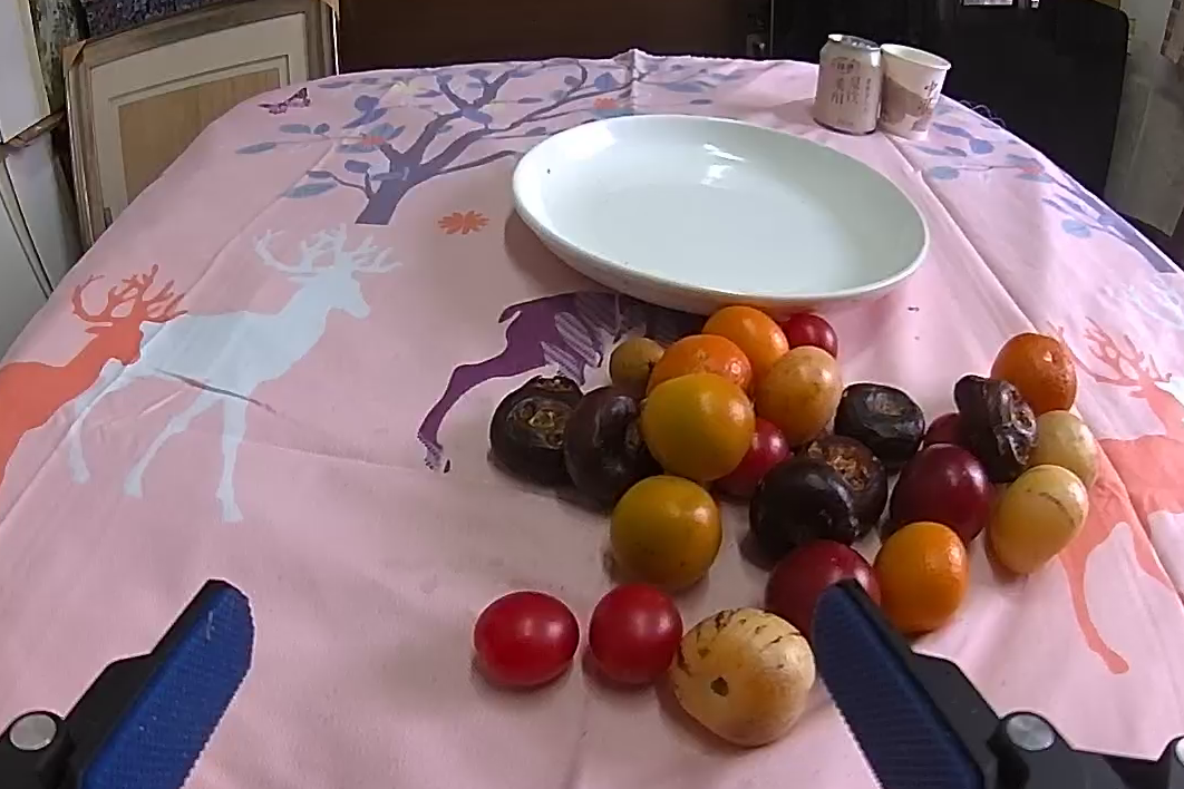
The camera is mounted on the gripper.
> Seen from the camera, which is farther off, the white oval plate at 698,214 or the small red tomato at 525,636?
the white oval plate
> Give me the width of the small red tomato at 525,636, please.
approx. 31mm
